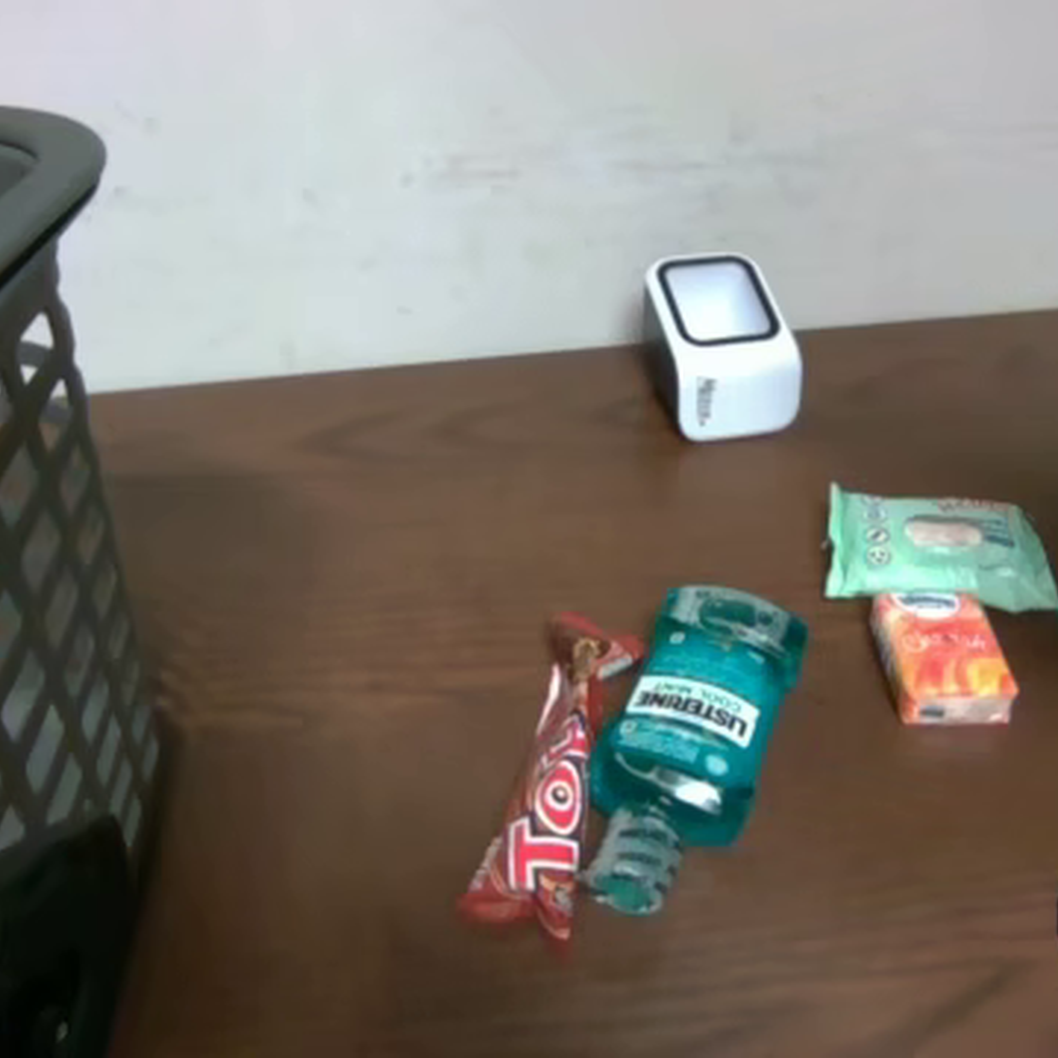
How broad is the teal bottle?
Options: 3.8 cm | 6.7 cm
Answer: 6.7 cm
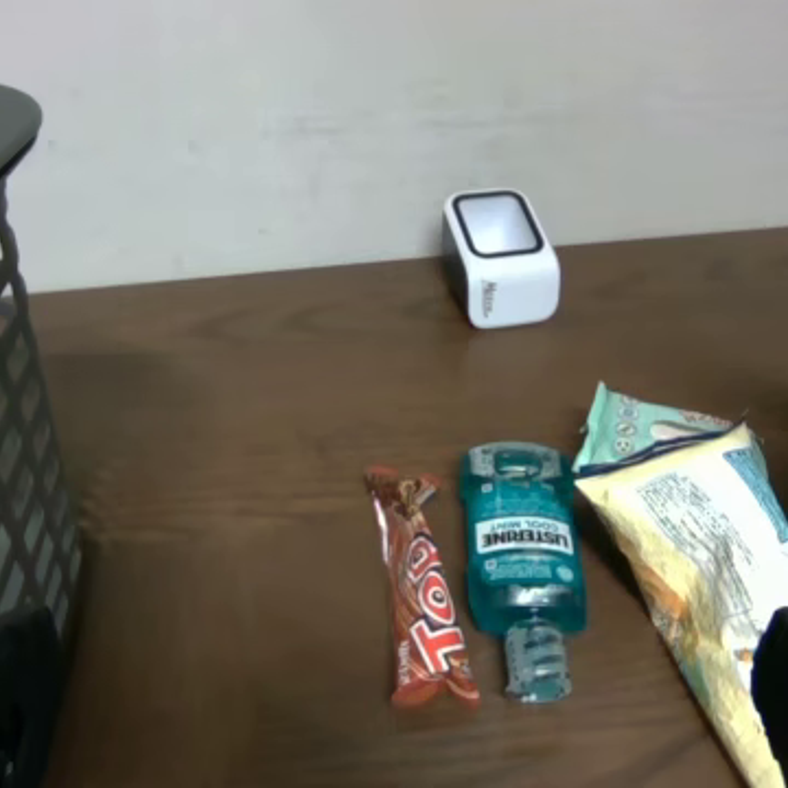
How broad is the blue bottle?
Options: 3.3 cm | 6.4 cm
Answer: 6.4 cm
